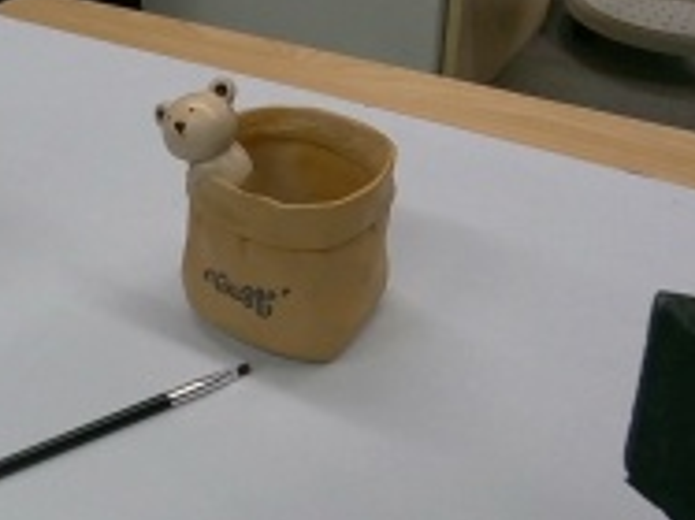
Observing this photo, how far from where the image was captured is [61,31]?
58.9cm

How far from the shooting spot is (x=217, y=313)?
1.049 feet

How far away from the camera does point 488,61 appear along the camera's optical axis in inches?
70.83

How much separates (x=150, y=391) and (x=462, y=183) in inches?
7.96

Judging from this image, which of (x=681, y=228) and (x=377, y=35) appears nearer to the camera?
(x=681, y=228)

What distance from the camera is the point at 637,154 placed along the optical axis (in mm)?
491

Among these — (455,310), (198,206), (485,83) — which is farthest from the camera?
(485,83)

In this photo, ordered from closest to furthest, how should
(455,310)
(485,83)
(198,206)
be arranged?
(198,206), (455,310), (485,83)

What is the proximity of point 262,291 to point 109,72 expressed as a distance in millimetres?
300

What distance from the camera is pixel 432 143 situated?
0.46 meters

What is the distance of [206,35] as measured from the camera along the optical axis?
0.63 m

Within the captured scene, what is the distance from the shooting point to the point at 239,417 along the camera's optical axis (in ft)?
0.98

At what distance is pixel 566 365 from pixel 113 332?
7.16 inches

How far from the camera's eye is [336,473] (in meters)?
0.28

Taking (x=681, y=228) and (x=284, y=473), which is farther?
(x=681, y=228)

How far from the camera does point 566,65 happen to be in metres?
1.95

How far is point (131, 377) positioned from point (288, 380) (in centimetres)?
6.2

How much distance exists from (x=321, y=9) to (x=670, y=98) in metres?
0.76

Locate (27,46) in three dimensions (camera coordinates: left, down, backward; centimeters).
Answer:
(23.5, -15.8, -56.9)

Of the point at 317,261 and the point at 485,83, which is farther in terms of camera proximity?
the point at 485,83

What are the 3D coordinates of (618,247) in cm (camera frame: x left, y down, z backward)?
(-12.0, -0.5, -39.0)

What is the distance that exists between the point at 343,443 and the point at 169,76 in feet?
1.06

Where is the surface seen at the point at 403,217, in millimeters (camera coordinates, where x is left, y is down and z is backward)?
(-25, -21, -404)
